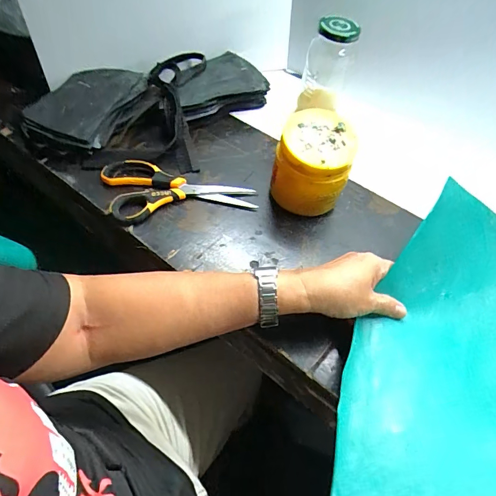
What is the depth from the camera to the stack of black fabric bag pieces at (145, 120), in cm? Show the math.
Opposite edges: (23, 111), (265, 103)
Actual size across the view ≈ 35.3 cm
Apparent size = √((265 - 23)² + (111 - 103)²) = 242 px
Focal length ≈ 370 px
Depth = focal length · actual size / apparent size = 370 · 35.3 / 242 = 54.0 cm
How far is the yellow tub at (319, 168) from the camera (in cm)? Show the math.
Opposite edges: (329, 109), (296, 214)
Actual size across the view ≈ 13.3 cm
Apparent size = √((329 - 296)² + (214 - 109)²) = 110 px
Depth = focal length · actual size / apparent size = 370 · 13.3 / 110 = 44.7 cm
